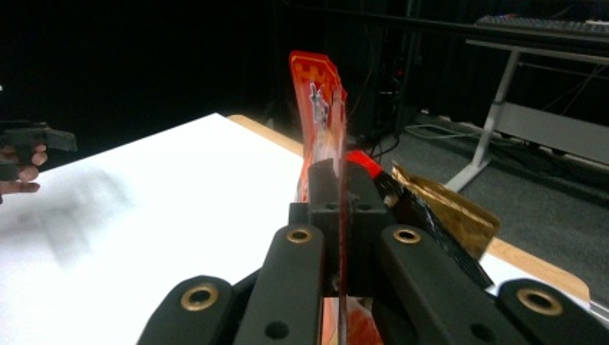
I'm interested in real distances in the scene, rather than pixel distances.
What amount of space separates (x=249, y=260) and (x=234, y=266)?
2.0 centimetres

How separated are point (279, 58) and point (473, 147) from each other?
1.27 m

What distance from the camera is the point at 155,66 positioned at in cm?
130.5

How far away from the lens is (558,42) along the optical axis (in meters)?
0.83

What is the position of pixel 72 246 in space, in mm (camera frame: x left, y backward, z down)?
(334, -448, 108)

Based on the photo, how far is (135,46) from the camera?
1217 millimetres

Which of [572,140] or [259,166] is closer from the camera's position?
[259,166]

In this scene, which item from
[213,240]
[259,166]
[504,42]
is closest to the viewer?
[213,240]

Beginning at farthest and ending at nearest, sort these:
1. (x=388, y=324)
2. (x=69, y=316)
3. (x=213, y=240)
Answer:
(x=213, y=240) > (x=69, y=316) > (x=388, y=324)

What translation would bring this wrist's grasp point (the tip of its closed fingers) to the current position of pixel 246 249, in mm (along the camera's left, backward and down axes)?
(90, -330, 103)

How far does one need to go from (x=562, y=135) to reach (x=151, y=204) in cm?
166.3

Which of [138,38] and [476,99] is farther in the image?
[476,99]

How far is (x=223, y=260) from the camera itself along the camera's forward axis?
0.42 metres

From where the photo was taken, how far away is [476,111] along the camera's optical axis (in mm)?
2004

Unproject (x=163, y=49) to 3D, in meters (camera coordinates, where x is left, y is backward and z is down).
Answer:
(0.589, -1.300, -0.511)

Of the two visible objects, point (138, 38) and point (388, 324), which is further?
point (138, 38)

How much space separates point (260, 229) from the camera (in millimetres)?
474

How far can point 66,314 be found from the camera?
36.1 centimetres

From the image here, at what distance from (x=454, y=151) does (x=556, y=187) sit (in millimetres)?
520

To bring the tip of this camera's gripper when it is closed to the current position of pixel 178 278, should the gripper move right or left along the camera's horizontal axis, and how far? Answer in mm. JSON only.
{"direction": "left", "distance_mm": 171}

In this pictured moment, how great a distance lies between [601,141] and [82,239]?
178.7cm

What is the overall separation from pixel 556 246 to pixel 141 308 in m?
1.52

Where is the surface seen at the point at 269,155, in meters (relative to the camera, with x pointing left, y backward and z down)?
(0.072, -0.649, -0.033)

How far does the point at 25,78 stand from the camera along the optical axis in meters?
1.01

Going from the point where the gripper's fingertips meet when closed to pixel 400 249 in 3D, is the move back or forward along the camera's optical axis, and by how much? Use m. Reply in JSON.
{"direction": "back", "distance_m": 0.046}

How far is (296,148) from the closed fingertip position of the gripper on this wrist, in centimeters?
58.0

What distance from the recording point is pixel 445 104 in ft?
6.96
